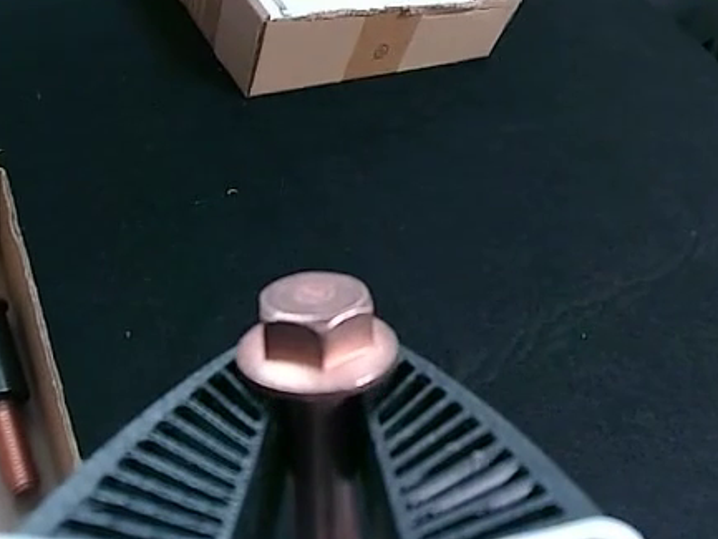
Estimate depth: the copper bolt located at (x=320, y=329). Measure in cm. 10.0cm
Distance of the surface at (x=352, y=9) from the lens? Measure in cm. 39.4cm
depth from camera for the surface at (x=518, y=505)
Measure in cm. 8.4cm
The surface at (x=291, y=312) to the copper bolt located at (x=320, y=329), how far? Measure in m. 0.005m
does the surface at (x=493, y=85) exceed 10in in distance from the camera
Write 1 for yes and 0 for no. 1
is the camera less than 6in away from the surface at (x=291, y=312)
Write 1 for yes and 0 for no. 1
